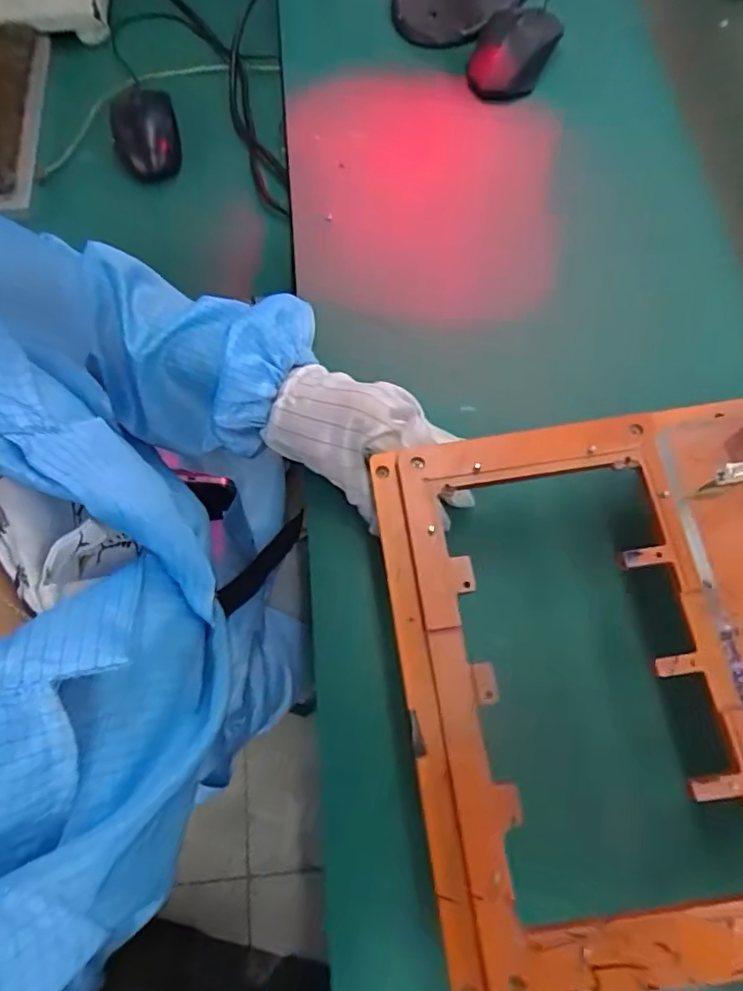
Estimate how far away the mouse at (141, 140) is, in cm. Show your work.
Opposite edges: (135, 85), (155, 183)
Actual span ≈ 9.5 cm
Apparent span = √((155 − 135)² + (183 − 85)²) = 100 px
Focal length ≈ 570 px
Depth = focal length × actual span ÷ apparent span = 570 × 9.5 ÷ 100 = 54.1 cm
